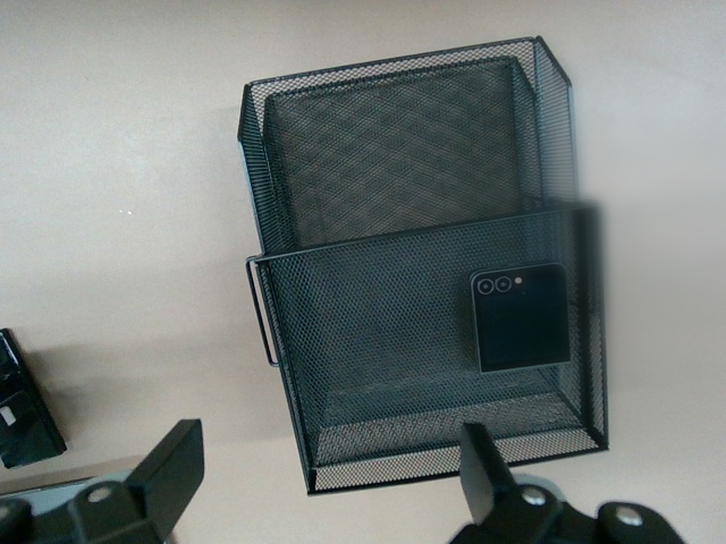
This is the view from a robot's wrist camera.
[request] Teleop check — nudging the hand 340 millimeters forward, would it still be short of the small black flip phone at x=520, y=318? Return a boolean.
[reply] False
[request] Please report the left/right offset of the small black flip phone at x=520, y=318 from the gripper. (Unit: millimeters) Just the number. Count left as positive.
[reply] -129
